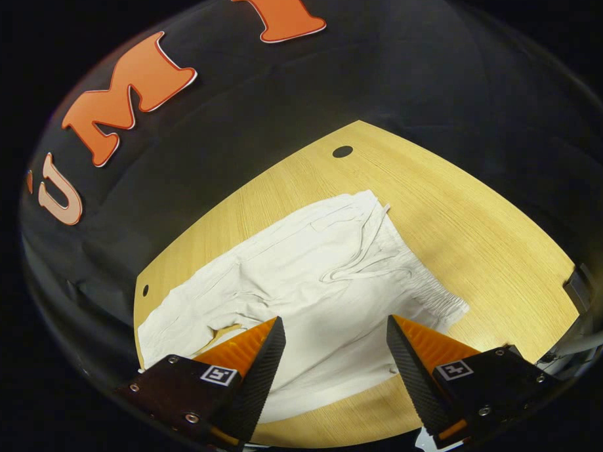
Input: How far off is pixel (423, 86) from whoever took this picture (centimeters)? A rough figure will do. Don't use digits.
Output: forty-one centimetres
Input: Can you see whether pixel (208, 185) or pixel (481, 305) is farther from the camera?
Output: pixel (208, 185)
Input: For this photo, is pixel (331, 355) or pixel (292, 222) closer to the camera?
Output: pixel (331, 355)
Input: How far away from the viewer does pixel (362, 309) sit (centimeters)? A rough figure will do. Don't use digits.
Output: twenty-three centimetres
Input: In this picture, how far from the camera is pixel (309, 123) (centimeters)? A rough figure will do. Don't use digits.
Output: fifty-two centimetres
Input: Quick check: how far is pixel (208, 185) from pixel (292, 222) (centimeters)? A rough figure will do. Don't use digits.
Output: thirty-two centimetres
